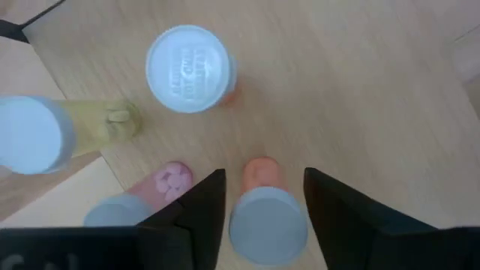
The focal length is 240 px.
To push the pink bottle at 154,195 off the farther of the photo's left and right edges, which side of it do I poke, left or right?
(A) right (B) left
B
Which way should the pink bottle at 154,195 slide to reach the nearer side edge of the photo, right or left?
(A) right (B) left
B
Pick the item nearer the photo's left edge: the yellowish bottle at 53,132 or the white-capped bottle at 188,70?
(A) the white-capped bottle (B) the yellowish bottle
B
If this photo were flipped top to bottom, which half would the yellowish bottle at 53,132 appear in, right or left?
(A) left (B) right
A
To push the orange bottle at 266,217 toward the white-capped bottle at 188,70, which side of the orange bottle at 266,217 does my hand go on, right or left, from the camera's view?
(A) right (B) left
A
Cropping slivers off the image's upper edge, which object is lost sooner, the orange bottle at 266,217 or the white-capped bottle at 188,70?
(A) the orange bottle (B) the white-capped bottle
B
